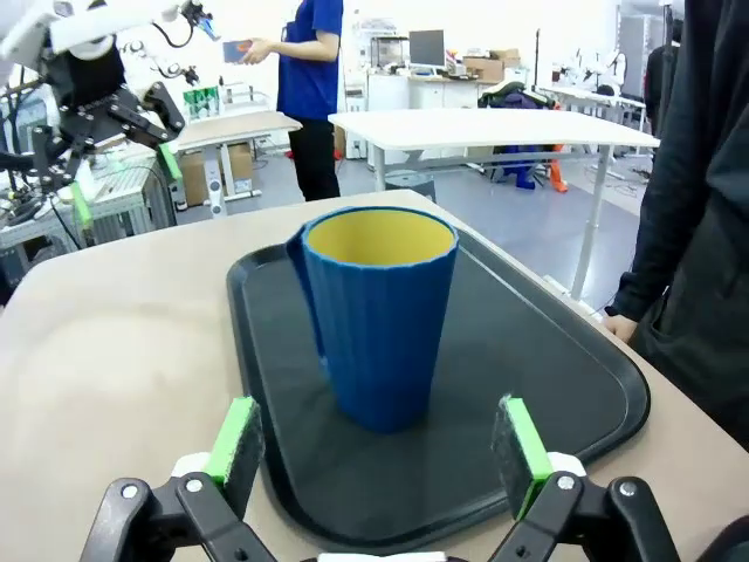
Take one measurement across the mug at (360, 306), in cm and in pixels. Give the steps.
Physical span ≈ 12.7 cm
Endpoints: (341, 408), (379, 208)
Span in the image = √((379 − 341)² + (408 − 208)²) = 204 px
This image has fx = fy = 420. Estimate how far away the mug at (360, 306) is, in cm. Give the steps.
Distance = focal length × physical span ÷ span in the image = 420 × 12.7 ÷ 204 = 26.1 cm
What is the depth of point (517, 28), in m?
4.178
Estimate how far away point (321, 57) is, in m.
1.488
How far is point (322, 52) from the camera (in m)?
1.471
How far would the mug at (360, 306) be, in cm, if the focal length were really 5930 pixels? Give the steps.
Distance = focal length × physical span ÷ span in the image = 5930 × 12.7 ÷ 204 = 369.2 cm
